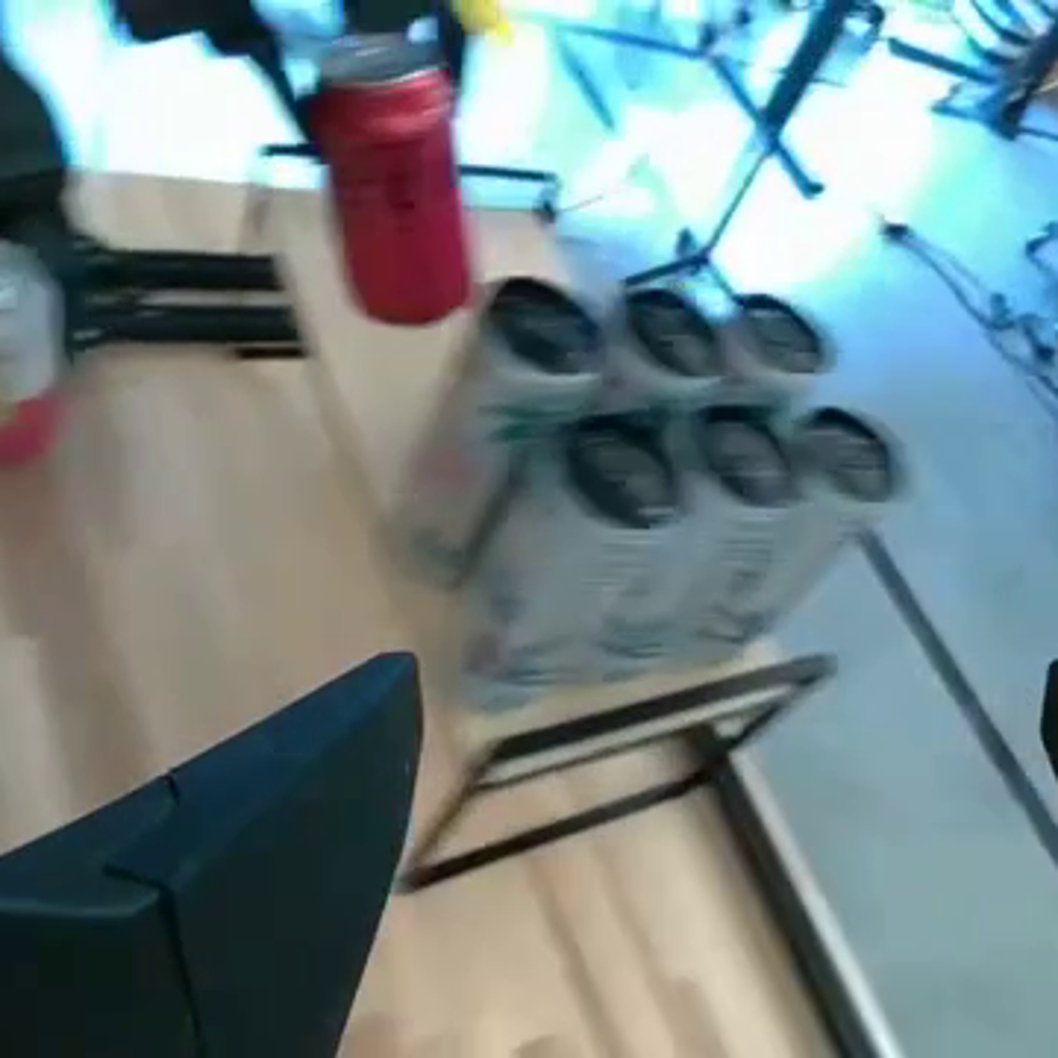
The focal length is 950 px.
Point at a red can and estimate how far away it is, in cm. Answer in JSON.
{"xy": [386, 92], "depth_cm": 39.9}
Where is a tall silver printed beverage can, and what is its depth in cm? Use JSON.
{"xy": [521, 386], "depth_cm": 37.5}
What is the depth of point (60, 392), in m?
0.612
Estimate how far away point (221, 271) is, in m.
0.713
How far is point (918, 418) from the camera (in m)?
2.691
